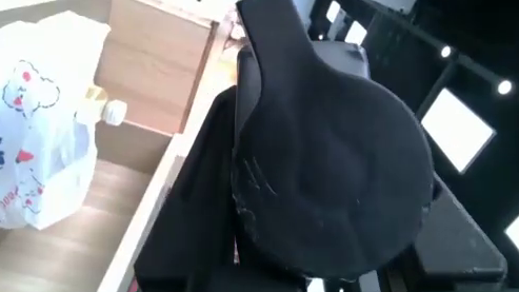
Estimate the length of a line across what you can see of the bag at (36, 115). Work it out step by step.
Actual size ≈ 31.9 cm
Edges: (24, 226), (47, 18)
Apparent size = √((47 − 24)² + (226 − 18)²) = 209 px
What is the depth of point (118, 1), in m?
0.820
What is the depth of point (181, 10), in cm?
84.7
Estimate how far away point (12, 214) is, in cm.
51.5
